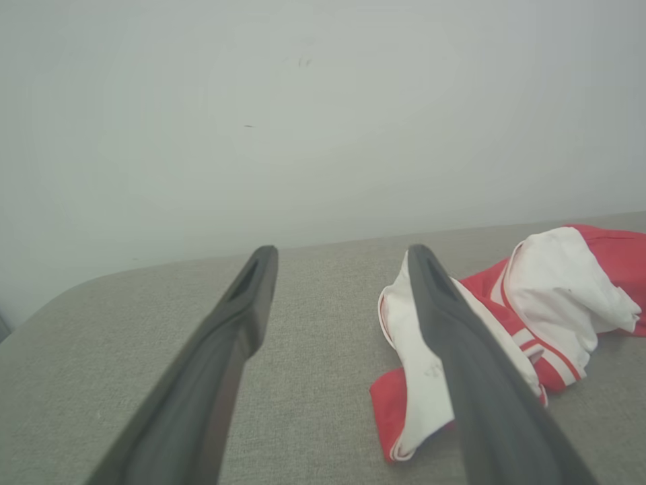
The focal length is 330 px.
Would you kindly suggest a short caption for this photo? Gripper reaching toward crumpled clothing
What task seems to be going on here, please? A gripper seems to be about to pick up or handle a crumpled piece of fabric.
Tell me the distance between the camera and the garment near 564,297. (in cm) around 22.8 centimetres
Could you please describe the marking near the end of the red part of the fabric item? White stripes
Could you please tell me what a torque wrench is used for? It is used to tighten a bolt or nut to a specific torque.
